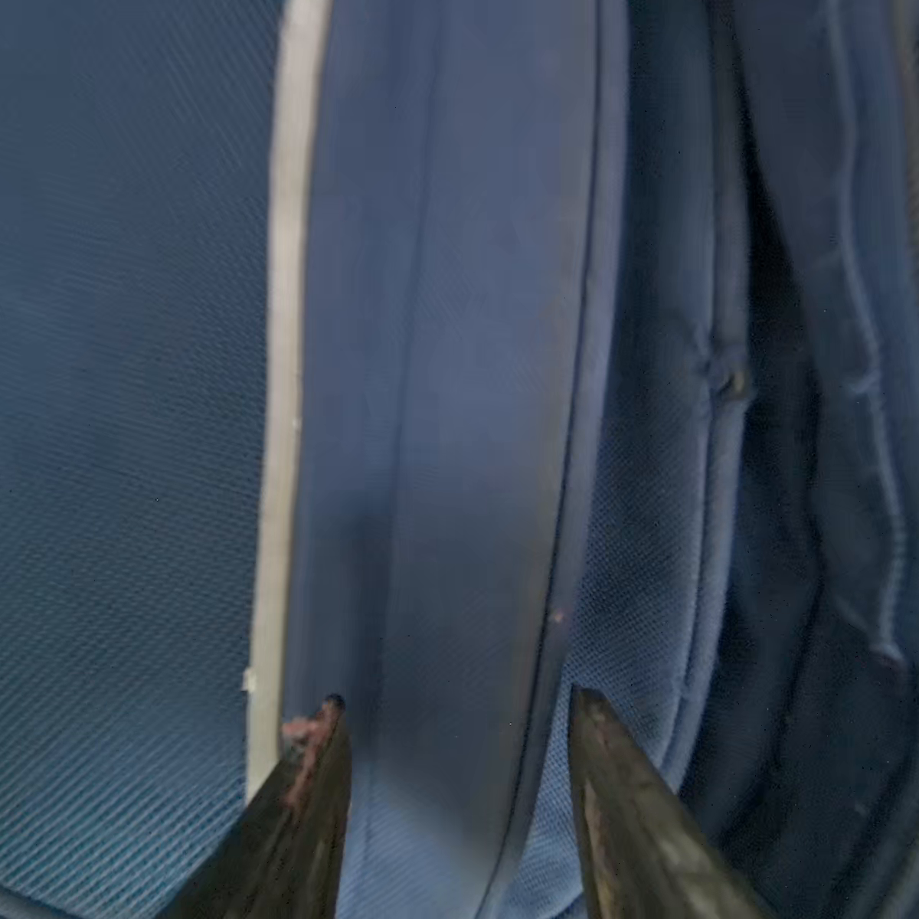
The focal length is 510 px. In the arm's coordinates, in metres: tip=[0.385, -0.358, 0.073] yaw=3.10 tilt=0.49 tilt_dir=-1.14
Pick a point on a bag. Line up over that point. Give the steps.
Bag: pixel (86, 399)
Where the gripper would land: (468, 706)
Error right in the image ≈ -0.082 m
Error up in the image ≈ 0.059 m
Image right, in the arm's axes = (cos(yaw), sin(yaw)) = (cos(3.10), sin(3.10)) = (-0.999, 0.042)
Image up, in the arm's axes = (-sin(yaw), cos(yaw)) = (-0.042, -0.999)
Move = error right × image right + error up × image up = -0.082 × (-0.999, 0.042) + 0.059 × (-0.042, -0.999) = (0.079, -0.062) m
Target = tip + move = (0.385, -0.358) + (0.079, -0.062) = (0.464, -0.420) m
Distance to move = √(0.079² + (-0.062)²) = 0.100 m
Already lined up (within 0.02 m)? 0.100 ≥ 0.02, so no
